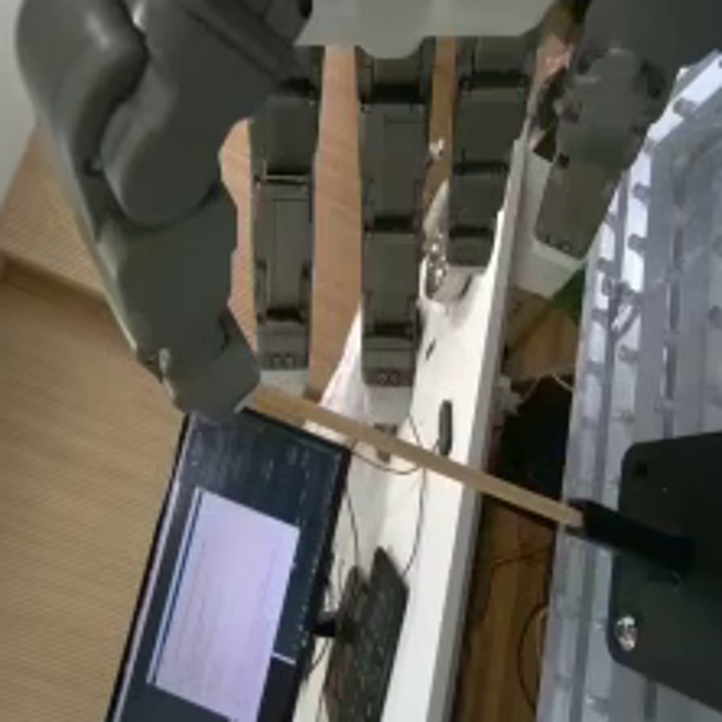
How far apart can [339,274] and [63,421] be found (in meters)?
1.627

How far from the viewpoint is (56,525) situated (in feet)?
7.624

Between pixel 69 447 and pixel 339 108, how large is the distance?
2.271 m

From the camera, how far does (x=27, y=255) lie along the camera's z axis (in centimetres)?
235.0

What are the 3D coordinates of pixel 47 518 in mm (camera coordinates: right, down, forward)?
(-1635, 619, 2321)

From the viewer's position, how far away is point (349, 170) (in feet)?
9.712

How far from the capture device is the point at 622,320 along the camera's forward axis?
241 mm

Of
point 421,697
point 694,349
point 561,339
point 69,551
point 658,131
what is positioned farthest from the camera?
point 69,551

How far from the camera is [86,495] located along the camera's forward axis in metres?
2.375

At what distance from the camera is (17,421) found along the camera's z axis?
237.4cm

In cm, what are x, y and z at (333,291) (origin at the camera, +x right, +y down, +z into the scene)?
(-15.9, -30.4, 257.3)

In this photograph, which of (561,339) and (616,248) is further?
(561,339)

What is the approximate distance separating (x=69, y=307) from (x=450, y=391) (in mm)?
2587

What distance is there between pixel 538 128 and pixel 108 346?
2.394 meters

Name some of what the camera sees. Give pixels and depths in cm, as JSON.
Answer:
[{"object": "chopstick", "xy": [434, 463], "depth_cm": 16.0}, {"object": "black holder", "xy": [635, 534], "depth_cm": 15.9}]

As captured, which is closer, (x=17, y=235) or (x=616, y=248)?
(x=616, y=248)

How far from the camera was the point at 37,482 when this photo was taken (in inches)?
92.13

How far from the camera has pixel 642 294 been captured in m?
0.232
